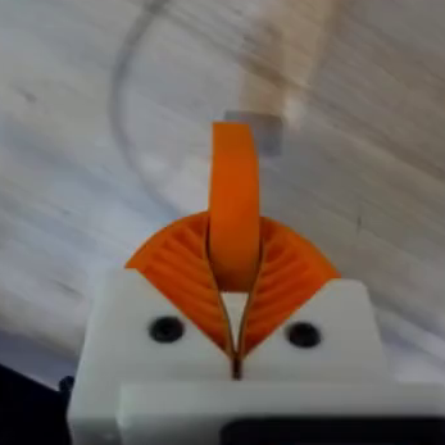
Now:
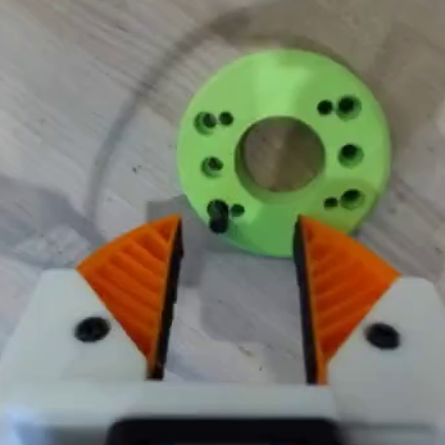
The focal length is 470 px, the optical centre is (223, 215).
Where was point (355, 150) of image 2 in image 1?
out of view
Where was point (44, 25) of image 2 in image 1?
out of view
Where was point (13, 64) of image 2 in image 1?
out of view
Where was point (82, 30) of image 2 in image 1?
out of view
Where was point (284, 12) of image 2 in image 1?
out of view
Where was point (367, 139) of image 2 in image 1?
out of view
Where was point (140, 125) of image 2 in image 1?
out of view
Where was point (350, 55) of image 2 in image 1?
out of view
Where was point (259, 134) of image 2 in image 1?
out of view
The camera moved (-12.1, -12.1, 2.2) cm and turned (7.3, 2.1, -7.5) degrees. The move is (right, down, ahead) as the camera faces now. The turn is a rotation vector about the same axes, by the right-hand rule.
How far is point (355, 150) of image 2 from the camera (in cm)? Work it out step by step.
In image 1: out of view, so can't triangulate
Depth ~ 19.6 cm
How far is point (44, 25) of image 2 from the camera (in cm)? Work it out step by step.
In image 1: out of view, so can't triangulate
Depth ~ 21.4 cm
